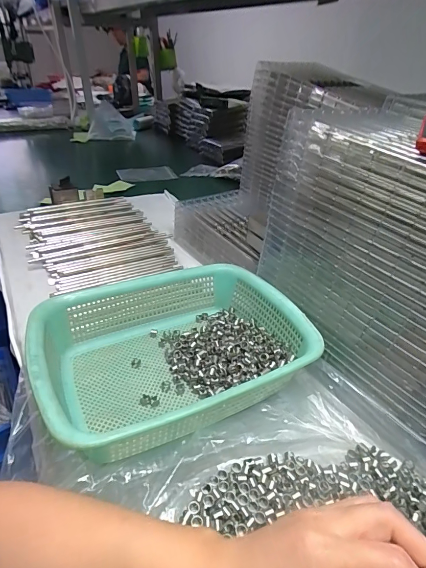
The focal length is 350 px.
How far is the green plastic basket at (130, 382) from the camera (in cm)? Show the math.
Endpoints: (39, 412), (305, 316)
Actual span ≈ 33.9 cm
Span in pixels = √((305 - 39)² + (412 - 316)²) = 283 px
Depth = focal length × actual span / span in pixels = 350 × 33.9 / 283 = 41.9 cm
